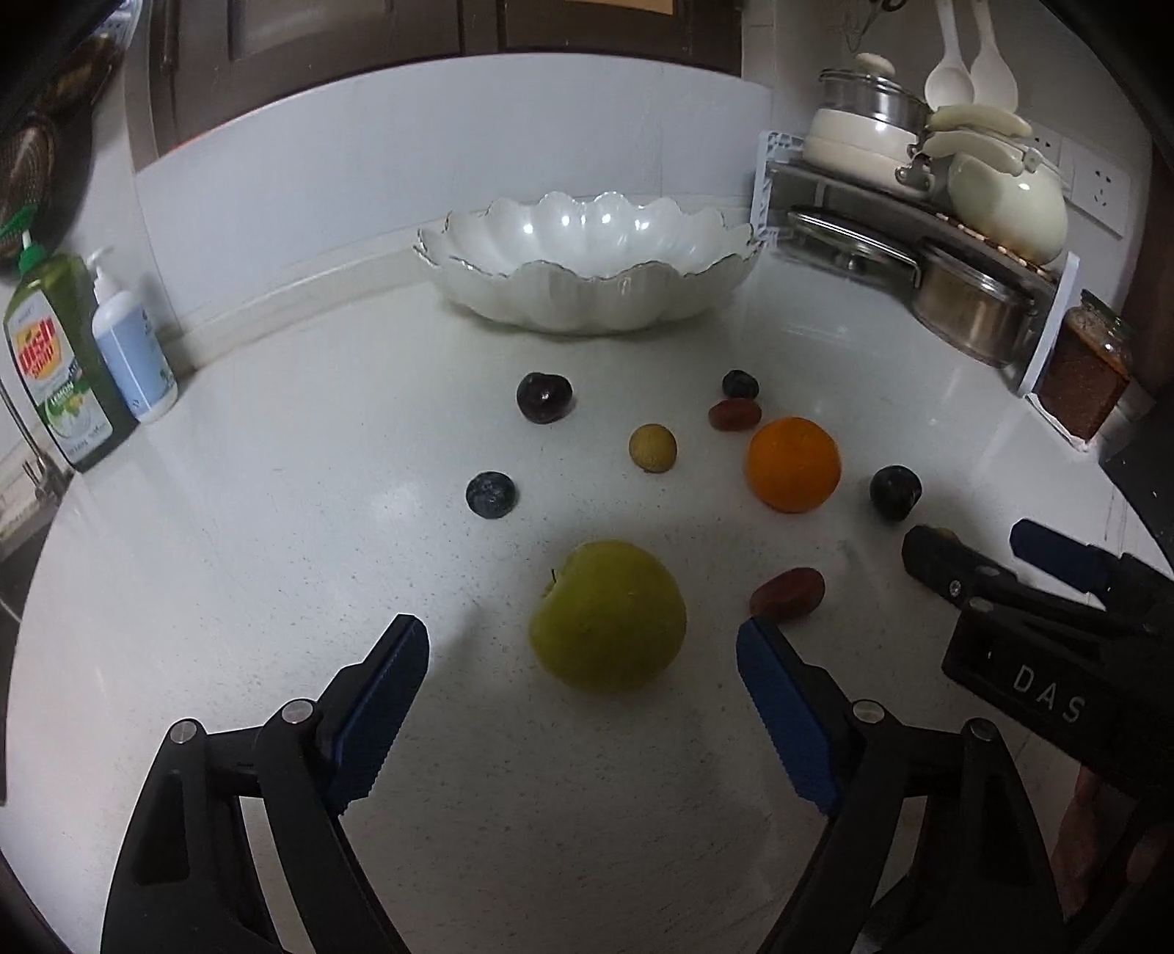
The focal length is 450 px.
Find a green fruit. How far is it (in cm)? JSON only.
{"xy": [609, 621], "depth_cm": 11.7}
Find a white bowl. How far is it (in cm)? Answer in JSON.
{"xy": [507, 276], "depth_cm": 24.4}
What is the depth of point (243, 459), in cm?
23.4
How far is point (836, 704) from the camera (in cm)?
7.0
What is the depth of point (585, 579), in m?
0.12
